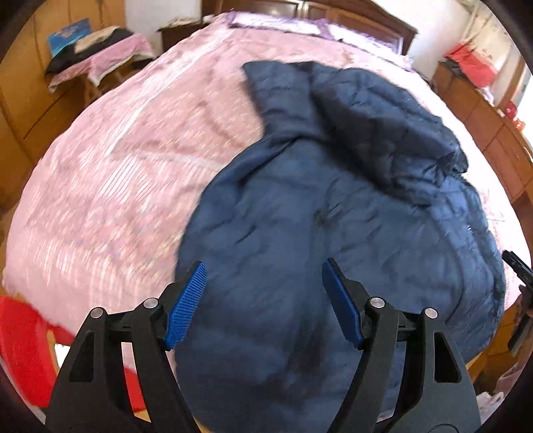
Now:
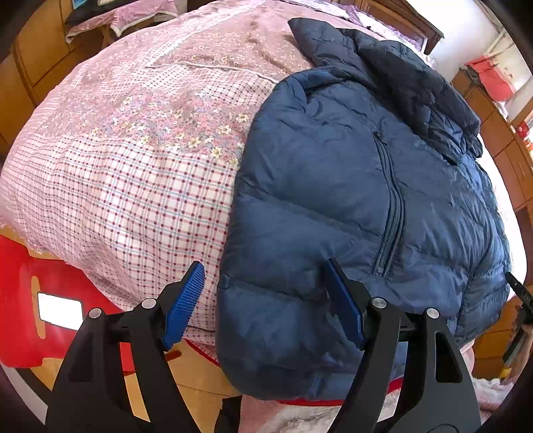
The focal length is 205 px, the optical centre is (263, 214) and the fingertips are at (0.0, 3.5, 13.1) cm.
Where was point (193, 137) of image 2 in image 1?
[140, 261]
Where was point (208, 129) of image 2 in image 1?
[149, 252]
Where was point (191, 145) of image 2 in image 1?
[140, 267]
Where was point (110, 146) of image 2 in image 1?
[86, 262]
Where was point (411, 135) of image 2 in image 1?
[368, 195]
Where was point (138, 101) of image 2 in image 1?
[98, 216]
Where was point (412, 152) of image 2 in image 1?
[360, 228]
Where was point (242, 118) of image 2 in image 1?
[176, 235]
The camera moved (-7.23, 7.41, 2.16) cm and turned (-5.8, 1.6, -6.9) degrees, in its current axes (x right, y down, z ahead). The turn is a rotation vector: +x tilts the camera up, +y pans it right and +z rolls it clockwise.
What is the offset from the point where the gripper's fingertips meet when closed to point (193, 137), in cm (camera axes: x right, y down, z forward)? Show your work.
Same point in image 1: (140, 261)
Lens distortion: too large to triangulate
Depth: about 15.1 cm
Right of the camera: about -5.7 cm
Down from the camera: about -6.2 cm
From the fingertips = (right, down, depth) - fingertips = (-5.7, -6.2, 15.1) - (0.0, 3.5, 13.1) = (-5.7, -9.7, 2.0) cm
If I closed now, would that point be between the fingertips? no
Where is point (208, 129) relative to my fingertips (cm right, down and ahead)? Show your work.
Same point in image 1: (149, 252)
Lens distortion: too large to triangulate
Depth: about 15.2 cm
Right of the camera: about -4.5 cm
Down from the camera: about -6.9 cm
From the fingertips = (right, down, depth) - fingertips = (-4.5, -6.9, 15.2) - (0.0, 3.5, 13.1) = (-4.5, -10.4, 2.1) cm
If I closed now, would that point be between the fingertips? no
